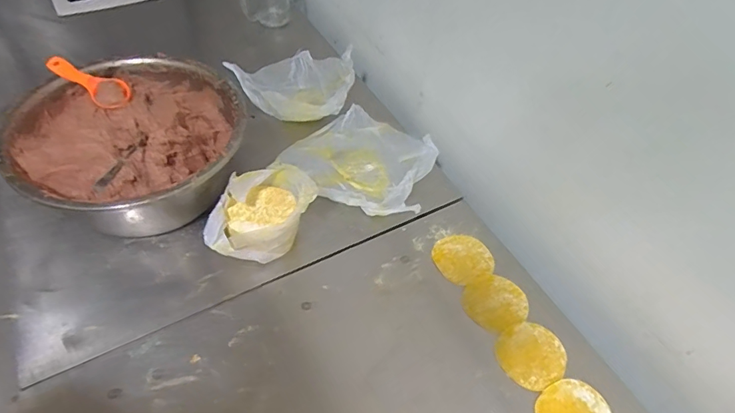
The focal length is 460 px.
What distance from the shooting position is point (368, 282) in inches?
23.45

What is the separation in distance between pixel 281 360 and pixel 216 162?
24.8 cm

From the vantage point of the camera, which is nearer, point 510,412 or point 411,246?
point 510,412

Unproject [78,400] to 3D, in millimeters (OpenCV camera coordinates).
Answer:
(-303, 203, 479)

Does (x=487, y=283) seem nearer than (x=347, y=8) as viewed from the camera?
Yes

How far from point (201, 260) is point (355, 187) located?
243mm

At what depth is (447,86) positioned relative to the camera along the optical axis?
0.759 meters

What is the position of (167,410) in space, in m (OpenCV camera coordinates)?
(-0.211, 0.215, 0.482)

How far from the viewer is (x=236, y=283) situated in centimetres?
58.0

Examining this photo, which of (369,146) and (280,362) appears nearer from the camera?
(280,362)

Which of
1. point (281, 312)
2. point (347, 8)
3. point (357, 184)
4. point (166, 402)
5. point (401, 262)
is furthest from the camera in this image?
point (347, 8)

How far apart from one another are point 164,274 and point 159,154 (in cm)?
15.2

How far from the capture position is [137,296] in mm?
560

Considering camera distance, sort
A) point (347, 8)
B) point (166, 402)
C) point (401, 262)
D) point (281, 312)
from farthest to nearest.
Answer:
1. point (347, 8)
2. point (401, 262)
3. point (281, 312)
4. point (166, 402)

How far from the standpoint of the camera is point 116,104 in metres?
0.567

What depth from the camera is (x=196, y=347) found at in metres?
0.522

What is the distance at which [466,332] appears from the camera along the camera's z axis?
565 millimetres

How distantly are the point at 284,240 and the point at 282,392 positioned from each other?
18.0 centimetres

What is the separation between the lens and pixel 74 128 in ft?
1.802

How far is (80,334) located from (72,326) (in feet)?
0.053

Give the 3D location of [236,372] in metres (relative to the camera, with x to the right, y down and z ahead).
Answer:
(-0.146, 0.186, 0.511)

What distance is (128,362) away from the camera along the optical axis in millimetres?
508

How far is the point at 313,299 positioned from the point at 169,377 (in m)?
0.181
